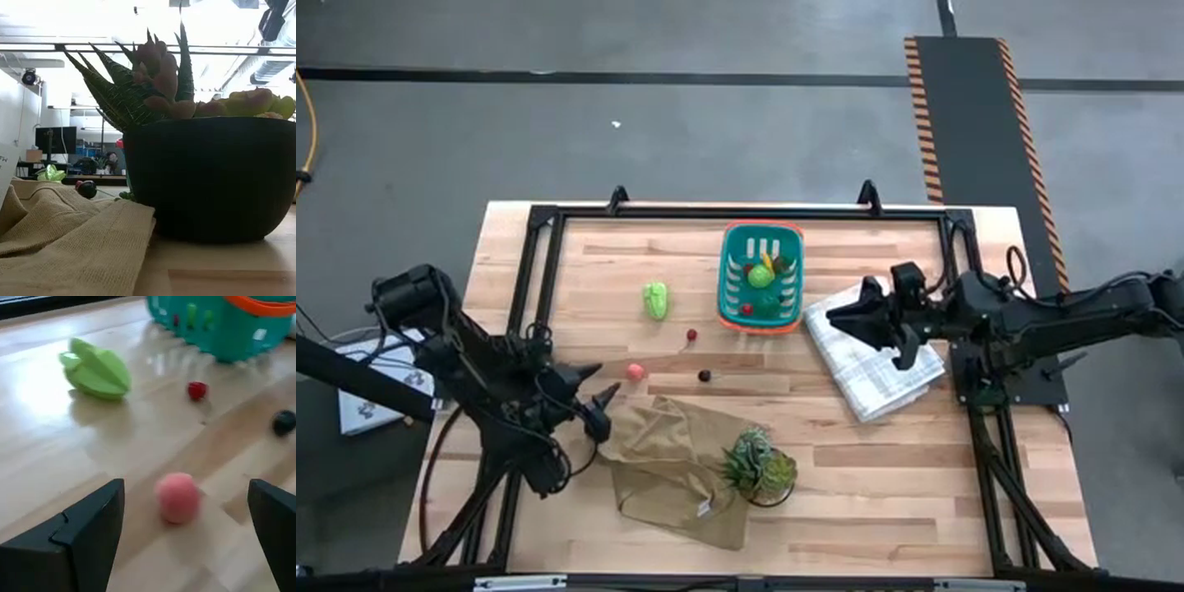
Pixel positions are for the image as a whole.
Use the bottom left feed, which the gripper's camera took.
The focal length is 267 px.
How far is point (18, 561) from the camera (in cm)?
4.0
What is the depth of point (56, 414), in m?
0.25
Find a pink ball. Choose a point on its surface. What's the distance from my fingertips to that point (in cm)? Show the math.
Where the fingertips would meet: pixel (192, 492), depth ≈ 11.0 cm
Pink ball: pixel (178, 497), depth ≈ 16.8 cm
Ahead = object depth - fingertip depth = 16.8 - 11.0 = 5.8 cm
Right of the fingertips ≈ -0.3 cm
Down from the fingertips ≈ 1.3 cm
Distance = sqrt(ahead^2 + right^2 + down^2) = sqrt(5.8^2 + (-0.3)^2 + 1.3^2) = 6.0 cm
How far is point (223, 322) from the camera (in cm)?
29.6
